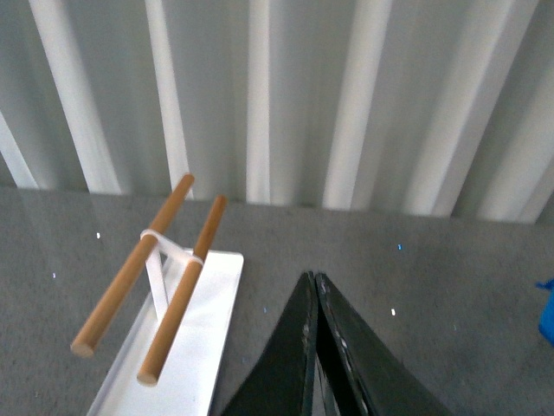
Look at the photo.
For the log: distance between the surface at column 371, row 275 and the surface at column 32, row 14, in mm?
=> 644
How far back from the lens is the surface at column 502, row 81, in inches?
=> 20.2
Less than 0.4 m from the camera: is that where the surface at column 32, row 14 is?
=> No.
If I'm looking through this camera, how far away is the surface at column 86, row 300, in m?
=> 0.442
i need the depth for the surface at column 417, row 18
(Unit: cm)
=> 48.6
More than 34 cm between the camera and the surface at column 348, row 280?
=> Yes.
